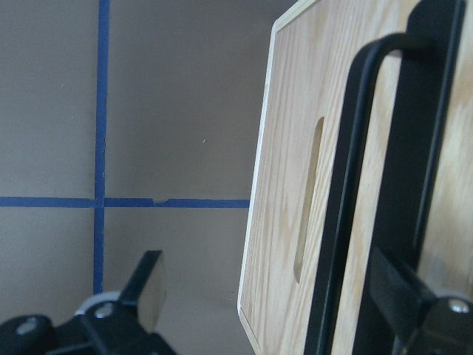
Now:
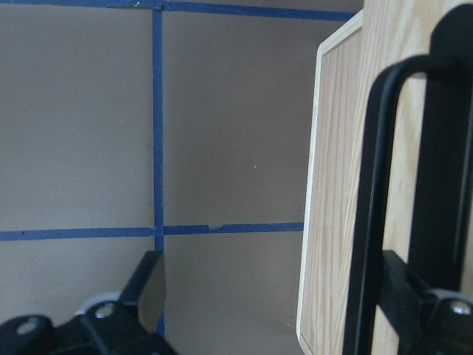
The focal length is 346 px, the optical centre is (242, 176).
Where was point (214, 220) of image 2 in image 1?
[159, 193]
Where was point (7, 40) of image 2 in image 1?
out of view
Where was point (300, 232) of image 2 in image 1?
[246, 209]
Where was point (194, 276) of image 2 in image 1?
[135, 250]
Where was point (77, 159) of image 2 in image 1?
[10, 121]
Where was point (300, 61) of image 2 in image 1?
[254, 37]
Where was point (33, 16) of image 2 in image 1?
out of view
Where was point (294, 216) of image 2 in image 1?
[241, 193]
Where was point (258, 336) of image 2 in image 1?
[199, 310]
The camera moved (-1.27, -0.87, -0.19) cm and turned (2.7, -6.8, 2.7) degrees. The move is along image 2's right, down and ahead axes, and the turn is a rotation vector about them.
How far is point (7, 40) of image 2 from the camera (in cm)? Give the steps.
Match in image 1: out of view, so can't triangulate
Depth ≈ 34.1 cm
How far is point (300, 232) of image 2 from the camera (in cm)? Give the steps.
Match in image 1: (246, 209)
Lens distortion: small
Without the rotation = (246, 209) rotated by (-2.7, 6.8, -2.7) degrees = (289, 225)
Shift in x = 289 − 300 = -11 px
Pixels from centre = 289 − 242 = 47 px
Depth = (focal length × move right − pixels from centre × move ahead) ÷ shift = (346 × (-1.27) − 47 × (-0.19)) ÷ (-11) = (-439.42 − (-8.93)) ÷ (-11) = -430.49 ÷ (-11) = 39.1 cm
